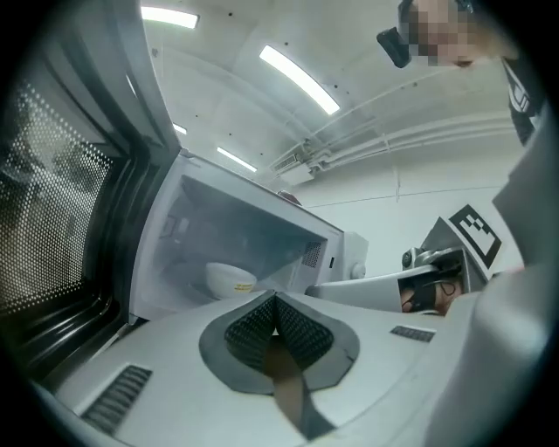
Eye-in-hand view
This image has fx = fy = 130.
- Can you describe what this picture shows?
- A gripper's wide-angle camera looks into an open microwave with a white bowl inside, in a bright room with ceiling lights and a person partly in view at the upper right.
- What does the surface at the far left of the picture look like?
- It is dark and covered with many small dots or holes, like a mesh screen.
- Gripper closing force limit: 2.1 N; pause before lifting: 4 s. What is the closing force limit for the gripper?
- The gripper's closing force limit is 2.1 N.
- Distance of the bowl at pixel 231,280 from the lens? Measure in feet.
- Judging by eye, the bowl at pixel 231,280 is 0.6 ft from the camera.
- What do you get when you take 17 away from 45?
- Taking 17 away from 45 leaves 28.
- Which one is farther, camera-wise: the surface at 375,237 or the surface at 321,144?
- Of the surface at 375,237 and the surface at 321,144, the one farther from the camera is the surface at 321,144.
